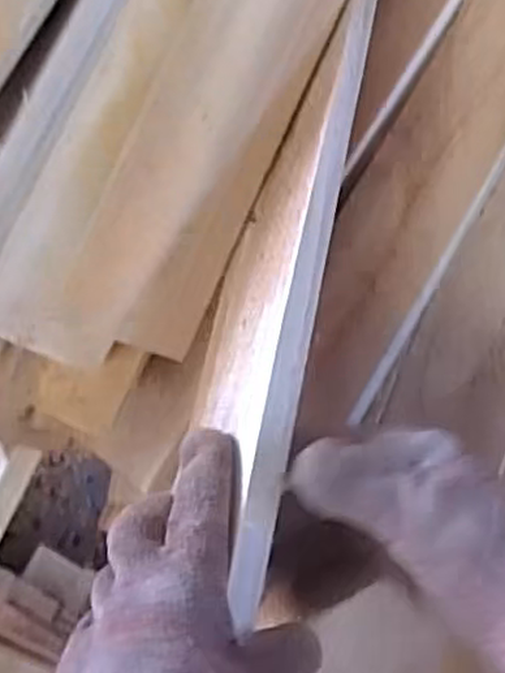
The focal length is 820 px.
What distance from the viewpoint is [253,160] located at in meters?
0.446

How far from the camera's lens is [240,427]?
1.261ft

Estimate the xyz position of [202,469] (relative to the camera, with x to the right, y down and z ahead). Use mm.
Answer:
(-19, 55, 368)

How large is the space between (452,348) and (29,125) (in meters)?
0.258

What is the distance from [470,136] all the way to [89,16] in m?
0.227

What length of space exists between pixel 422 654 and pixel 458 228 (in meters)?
0.232

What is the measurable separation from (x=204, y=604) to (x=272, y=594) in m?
0.074

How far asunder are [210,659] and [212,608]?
0.074 ft

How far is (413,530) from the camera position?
0.342 m

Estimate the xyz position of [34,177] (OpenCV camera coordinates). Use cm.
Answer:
(-11.0, -8.4, 43.9)

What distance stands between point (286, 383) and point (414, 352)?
0.400 feet

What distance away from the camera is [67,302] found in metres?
0.444

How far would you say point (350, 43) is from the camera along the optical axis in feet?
1.429

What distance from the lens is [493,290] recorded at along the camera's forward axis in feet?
1.539

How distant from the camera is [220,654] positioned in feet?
1.061

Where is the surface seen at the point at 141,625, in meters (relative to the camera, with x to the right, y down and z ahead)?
(-0.039, 0.105, 0.327)

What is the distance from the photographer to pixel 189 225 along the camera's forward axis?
44.1 cm

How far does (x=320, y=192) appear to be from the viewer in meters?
0.407
